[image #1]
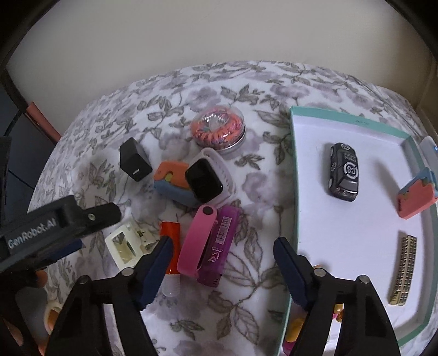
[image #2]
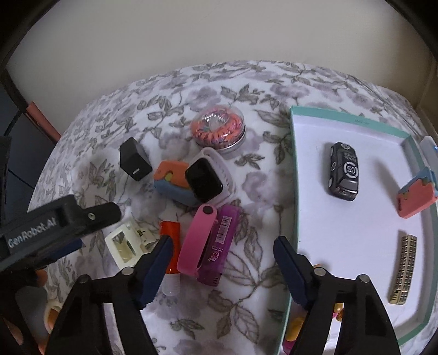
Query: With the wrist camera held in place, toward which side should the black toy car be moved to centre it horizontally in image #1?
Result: Left.
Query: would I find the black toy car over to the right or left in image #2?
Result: Right.
